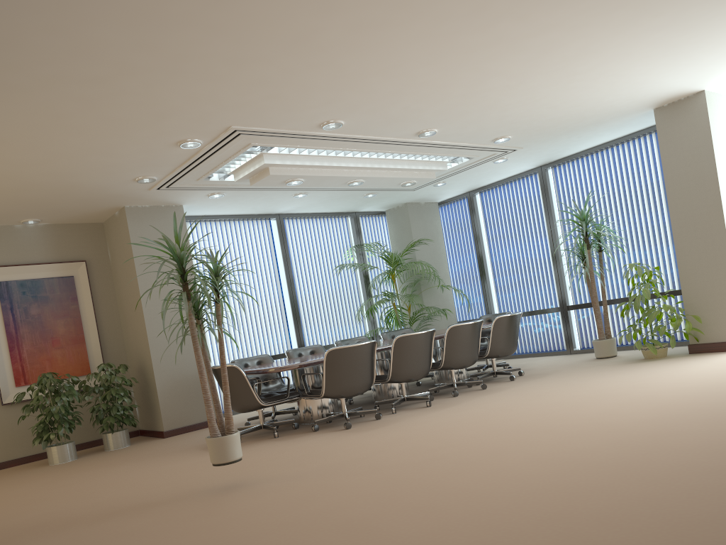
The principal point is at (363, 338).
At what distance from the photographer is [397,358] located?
6865 millimetres

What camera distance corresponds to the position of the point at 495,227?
432 inches

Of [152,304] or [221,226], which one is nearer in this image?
[152,304]

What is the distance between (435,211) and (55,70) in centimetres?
820

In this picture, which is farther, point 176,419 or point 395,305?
point 395,305

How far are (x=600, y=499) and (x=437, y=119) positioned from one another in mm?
4741

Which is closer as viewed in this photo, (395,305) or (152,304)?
(152,304)

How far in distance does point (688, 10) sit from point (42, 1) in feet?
15.1

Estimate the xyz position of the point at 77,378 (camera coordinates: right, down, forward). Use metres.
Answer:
(-3.48, 0.48, 7.61)

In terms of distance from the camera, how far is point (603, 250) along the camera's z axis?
9.47m

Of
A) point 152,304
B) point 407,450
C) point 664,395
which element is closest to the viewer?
point 407,450

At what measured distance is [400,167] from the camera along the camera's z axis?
8.09 metres

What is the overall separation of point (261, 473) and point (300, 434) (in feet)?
5.27

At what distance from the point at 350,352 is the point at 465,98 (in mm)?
2736

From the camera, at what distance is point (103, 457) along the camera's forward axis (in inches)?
289

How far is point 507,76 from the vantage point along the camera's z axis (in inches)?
224

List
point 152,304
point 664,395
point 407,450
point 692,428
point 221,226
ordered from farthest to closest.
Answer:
point 221,226
point 152,304
point 664,395
point 407,450
point 692,428

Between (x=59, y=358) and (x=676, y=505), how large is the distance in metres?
7.67

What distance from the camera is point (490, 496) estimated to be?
134 inches

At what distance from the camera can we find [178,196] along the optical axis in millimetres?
8046

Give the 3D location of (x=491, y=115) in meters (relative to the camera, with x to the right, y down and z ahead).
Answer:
(1.40, -2.43, 6.80)

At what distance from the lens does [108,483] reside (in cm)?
564

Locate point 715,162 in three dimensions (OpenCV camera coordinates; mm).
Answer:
(4065, -2033, 7220)
